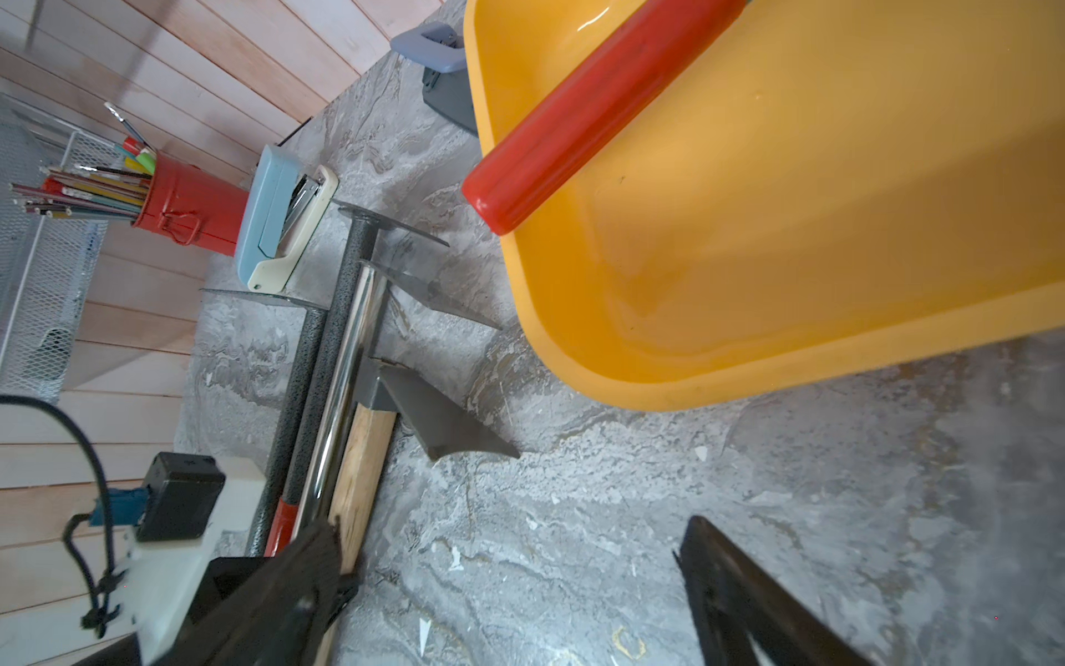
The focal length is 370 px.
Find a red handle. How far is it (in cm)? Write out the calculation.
Location: (652, 47)
Endpoints: (575, 69), (627, 123)
Span in the image = sqrt((627 - 575)^2 + (123 - 69)^2) = 75 px
True span ≈ 2.5 cm
Distance from the camera = focal length * true span / span in the image = 370 * 2.5 / 75 = 12.3 cm
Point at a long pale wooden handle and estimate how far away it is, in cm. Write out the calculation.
Location: (371, 428)
Endpoints: (336, 484), (374, 494)
Span in the image = sqrt((374 - 336)^2 + (494 - 484)^2) = 39 px
True span ≈ 2.9 cm
Distance from the camera = focal length * true span / span in the image = 370 * 2.9 / 39 = 27.5 cm
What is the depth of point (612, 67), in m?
0.125
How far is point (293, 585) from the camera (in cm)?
7.6
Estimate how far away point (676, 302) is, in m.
0.178
